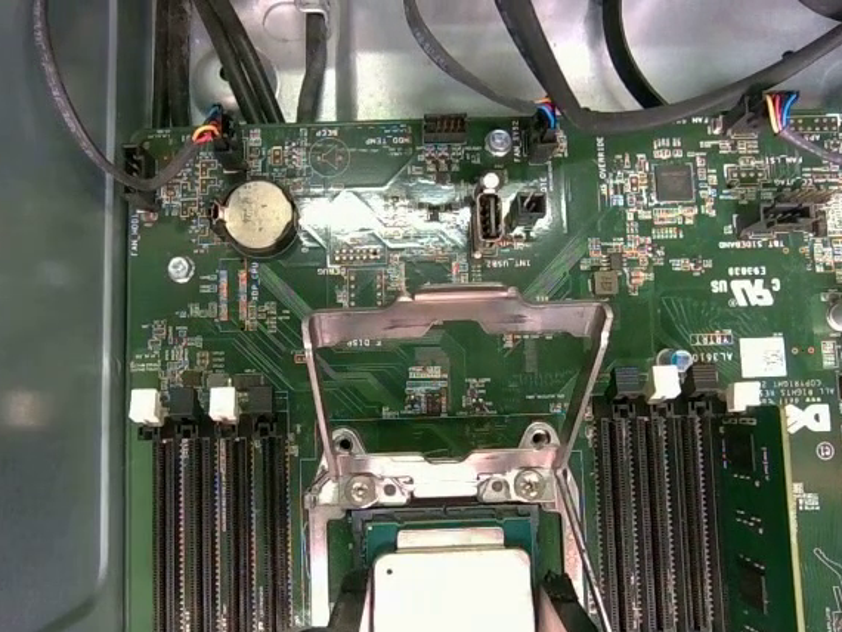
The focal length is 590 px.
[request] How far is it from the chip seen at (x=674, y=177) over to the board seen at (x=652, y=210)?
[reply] Roughly 0.5 in.
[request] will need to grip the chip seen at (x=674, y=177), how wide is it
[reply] About 0.4 in.
